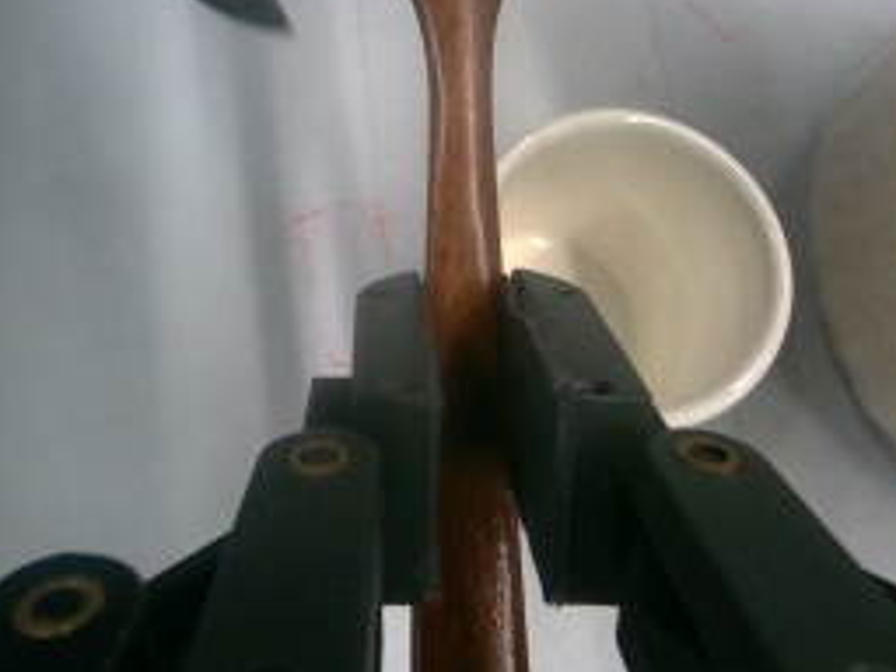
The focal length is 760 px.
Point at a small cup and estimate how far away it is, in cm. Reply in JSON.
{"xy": [649, 250], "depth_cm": 18.1}
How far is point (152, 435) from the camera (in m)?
0.19
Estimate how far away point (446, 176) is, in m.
0.10
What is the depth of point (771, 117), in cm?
23.2
